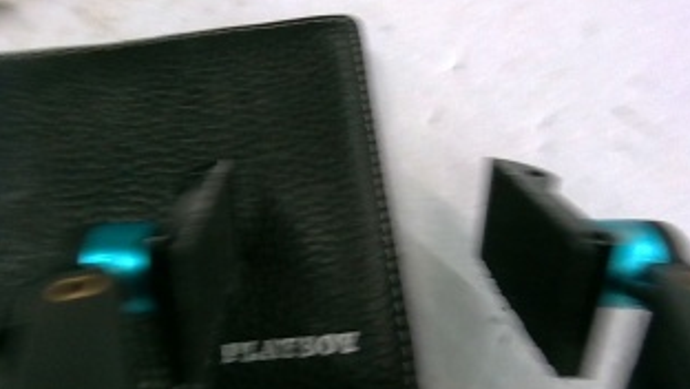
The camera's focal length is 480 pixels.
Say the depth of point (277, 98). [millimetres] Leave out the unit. 129
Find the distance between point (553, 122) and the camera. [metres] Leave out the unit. 0.125
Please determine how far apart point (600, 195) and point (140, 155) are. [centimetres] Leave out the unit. 11.0
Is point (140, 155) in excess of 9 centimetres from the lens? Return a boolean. true
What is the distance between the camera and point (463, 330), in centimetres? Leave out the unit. 10.4
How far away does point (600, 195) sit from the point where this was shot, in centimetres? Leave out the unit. 11.6
